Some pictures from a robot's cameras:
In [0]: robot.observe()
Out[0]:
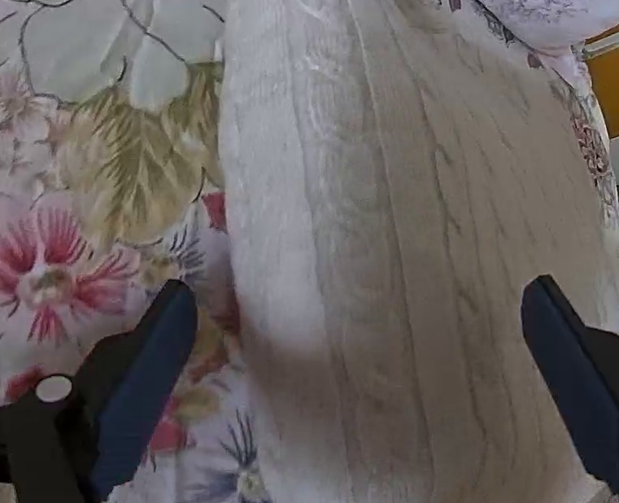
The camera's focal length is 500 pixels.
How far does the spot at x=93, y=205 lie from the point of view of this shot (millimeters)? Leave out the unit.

114

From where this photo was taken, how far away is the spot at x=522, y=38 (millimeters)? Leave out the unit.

347

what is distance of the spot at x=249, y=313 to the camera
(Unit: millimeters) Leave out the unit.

120

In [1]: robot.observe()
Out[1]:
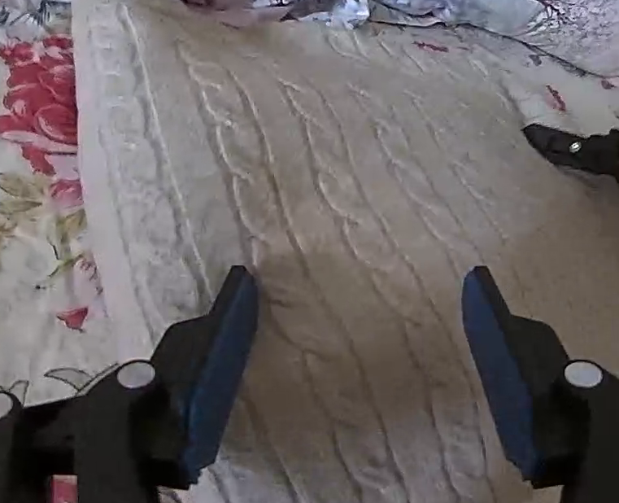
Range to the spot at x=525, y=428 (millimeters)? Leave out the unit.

75

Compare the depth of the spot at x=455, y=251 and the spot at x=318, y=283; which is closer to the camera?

spot at x=318, y=283

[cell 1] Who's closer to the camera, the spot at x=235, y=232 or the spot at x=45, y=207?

spot at x=235, y=232

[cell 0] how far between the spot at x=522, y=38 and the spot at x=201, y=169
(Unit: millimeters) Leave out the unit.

324

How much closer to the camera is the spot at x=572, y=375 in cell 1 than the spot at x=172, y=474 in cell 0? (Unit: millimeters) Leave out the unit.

38

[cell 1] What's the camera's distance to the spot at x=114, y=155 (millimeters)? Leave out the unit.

133

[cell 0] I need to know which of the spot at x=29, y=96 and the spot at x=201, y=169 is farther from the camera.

spot at x=201, y=169

